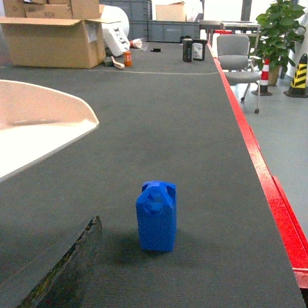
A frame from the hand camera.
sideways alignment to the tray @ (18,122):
Left 24.6 centimetres.
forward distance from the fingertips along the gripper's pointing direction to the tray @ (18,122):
25.5 centimetres.
